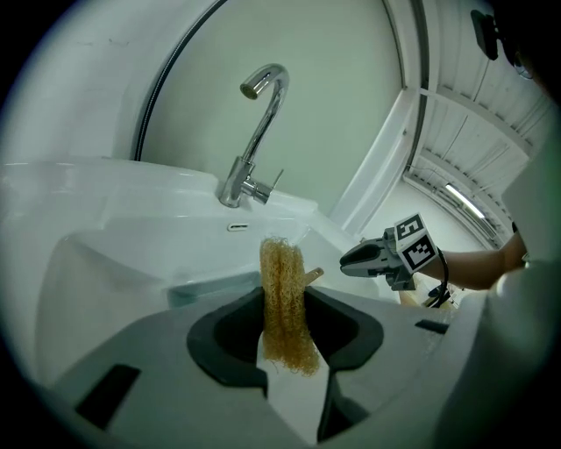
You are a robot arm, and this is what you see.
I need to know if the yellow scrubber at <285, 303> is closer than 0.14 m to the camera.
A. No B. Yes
B
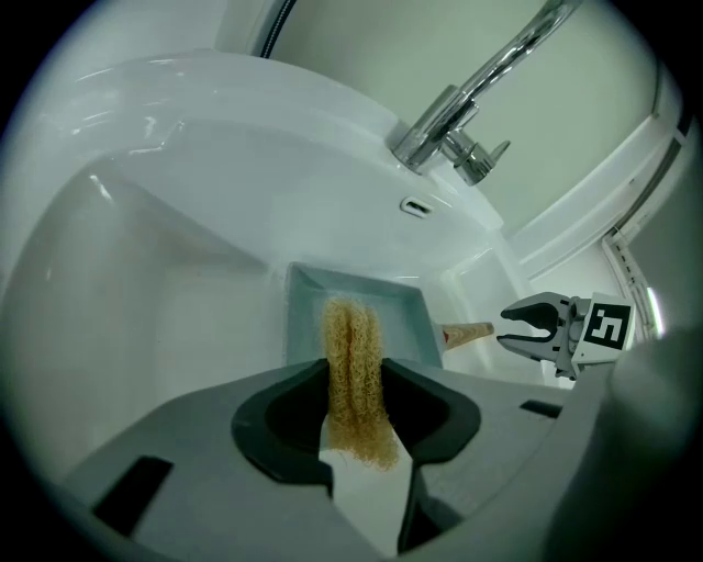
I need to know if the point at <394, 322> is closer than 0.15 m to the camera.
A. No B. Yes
A
